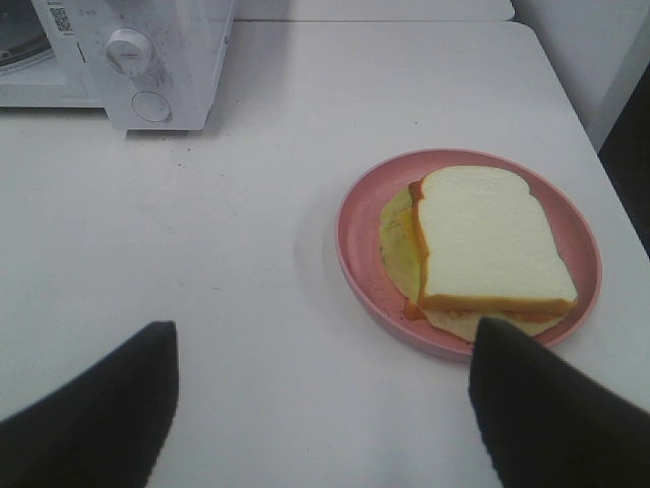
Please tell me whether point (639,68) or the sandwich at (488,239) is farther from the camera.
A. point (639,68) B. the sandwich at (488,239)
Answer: A
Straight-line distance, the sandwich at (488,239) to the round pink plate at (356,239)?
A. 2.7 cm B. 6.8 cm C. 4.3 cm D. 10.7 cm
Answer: D
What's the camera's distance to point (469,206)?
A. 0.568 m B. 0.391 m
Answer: B
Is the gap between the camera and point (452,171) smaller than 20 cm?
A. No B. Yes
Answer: A
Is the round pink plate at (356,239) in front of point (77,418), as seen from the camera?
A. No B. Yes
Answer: A
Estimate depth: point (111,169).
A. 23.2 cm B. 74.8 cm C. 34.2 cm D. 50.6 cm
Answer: D
